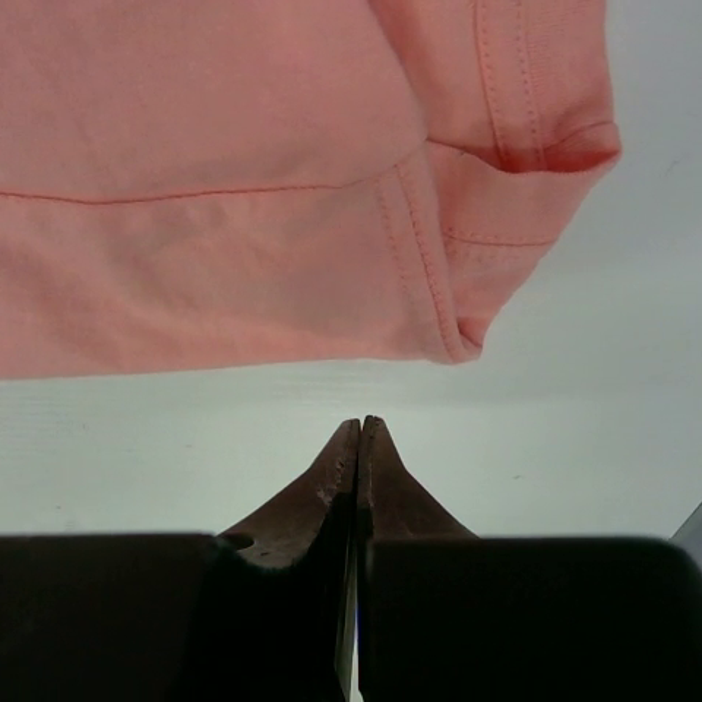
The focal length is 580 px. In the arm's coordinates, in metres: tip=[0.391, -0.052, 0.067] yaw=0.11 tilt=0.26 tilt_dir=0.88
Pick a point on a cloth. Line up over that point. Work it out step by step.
Cloth: pixel (163, 183)
Going straight down, the gripper lands at: (349, 365)
Offset right in the picture ≈ -0.036 m
Offset up in the picture ≈ 0.062 m
Picture right, in the arm's axes = (cos(yaw), sin(yaw)) = (cos(0.11), sin(0.11)) = (0.994, 0.110)
Picture up, in the arm's axes = (-sin(yaw), cos(yaw)) = (-0.110, 0.994)
Move = offset right × picture right + offset up × picture up = -0.036 × (0.994, 0.110) + 0.062 × (-0.110, 0.994) = (-0.043, 0.058) m
Target = tip + move = (0.391, -0.052) + (-0.043, 0.058) = (0.348, 0.006) m
Distance to move = √((-0.043)² + 0.058²) = 0.072 m
Lined up already (within 0.02 m)? 0.072 ≥ 0.02, so no
